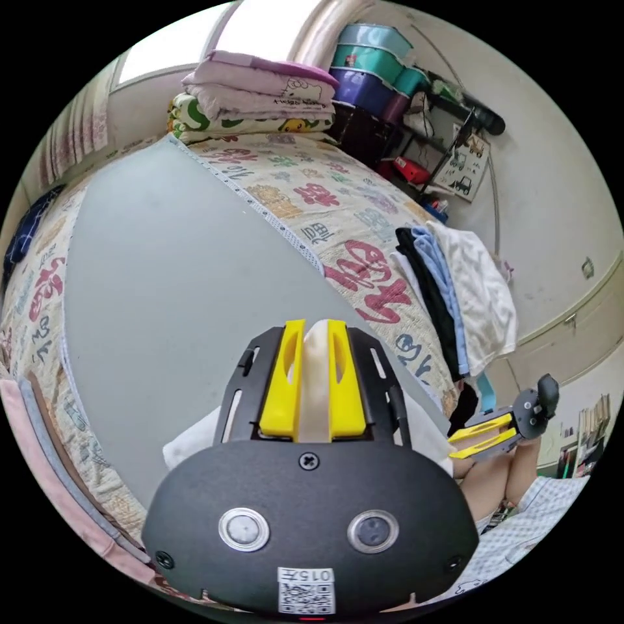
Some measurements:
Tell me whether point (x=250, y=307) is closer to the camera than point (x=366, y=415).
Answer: no
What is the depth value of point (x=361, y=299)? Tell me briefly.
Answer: Roughly 43.7 centimetres.
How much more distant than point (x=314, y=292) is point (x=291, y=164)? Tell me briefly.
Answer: 31.1 centimetres more distance.
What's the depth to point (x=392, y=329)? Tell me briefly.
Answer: Looks like 43.4 centimetres.
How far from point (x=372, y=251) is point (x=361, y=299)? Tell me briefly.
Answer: Around 20.0 centimetres, point to point.
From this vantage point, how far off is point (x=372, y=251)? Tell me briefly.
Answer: 53.3 centimetres, roughly.
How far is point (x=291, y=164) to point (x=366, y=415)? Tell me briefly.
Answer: ~98.1 centimetres
